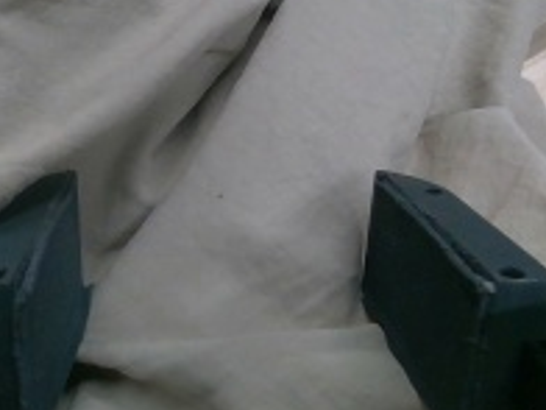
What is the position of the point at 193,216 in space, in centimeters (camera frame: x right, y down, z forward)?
(-1.3, 0.2, 9.8)

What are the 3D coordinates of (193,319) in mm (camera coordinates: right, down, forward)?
(-12, 17, 93)

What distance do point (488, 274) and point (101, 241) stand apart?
0.06 m

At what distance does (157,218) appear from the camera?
0.10m

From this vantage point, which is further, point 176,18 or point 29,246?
point 176,18

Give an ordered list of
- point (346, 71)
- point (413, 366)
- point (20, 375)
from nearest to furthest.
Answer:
point (20, 375) < point (413, 366) < point (346, 71)

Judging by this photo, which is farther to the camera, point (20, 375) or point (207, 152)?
point (207, 152)

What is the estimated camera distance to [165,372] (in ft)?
0.28

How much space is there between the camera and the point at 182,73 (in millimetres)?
100

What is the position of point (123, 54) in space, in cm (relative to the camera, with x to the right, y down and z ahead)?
(-2.4, -2.4, 9.3)

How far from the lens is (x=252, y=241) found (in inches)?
3.85

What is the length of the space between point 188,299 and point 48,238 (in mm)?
27

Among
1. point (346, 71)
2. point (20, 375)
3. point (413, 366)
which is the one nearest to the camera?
point (20, 375)

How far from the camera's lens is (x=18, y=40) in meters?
0.09

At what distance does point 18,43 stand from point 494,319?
0.07 metres

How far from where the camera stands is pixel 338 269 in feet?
0.34

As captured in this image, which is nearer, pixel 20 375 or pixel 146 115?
pixel 20 375

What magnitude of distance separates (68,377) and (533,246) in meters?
0.08

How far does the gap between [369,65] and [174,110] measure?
0.122 ft

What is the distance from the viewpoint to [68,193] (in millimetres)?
83

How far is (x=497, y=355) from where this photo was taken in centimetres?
7.4

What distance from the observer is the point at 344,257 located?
0.10 metres

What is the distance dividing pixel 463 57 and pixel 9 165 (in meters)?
0.09
